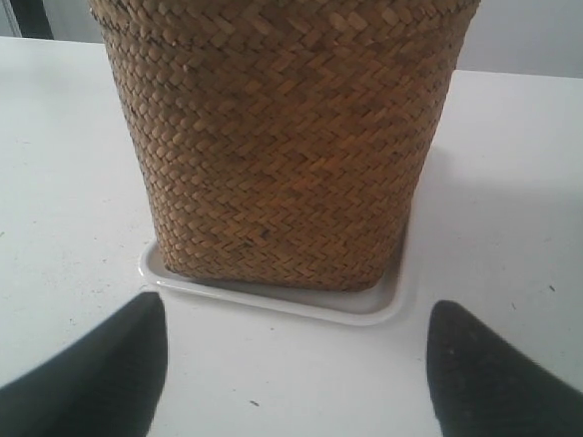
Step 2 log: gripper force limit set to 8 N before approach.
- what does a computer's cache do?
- It keeps frequently used data close at hand so it can be accessed faster.
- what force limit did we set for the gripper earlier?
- 8 N
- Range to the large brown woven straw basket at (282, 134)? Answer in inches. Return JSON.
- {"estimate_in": 9.6}
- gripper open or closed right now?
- open
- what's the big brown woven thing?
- a woven basket
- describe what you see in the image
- A brown woven basket sits on a white tray on a white table, with two dark blurry gripper fingers at the bottom of the frame.
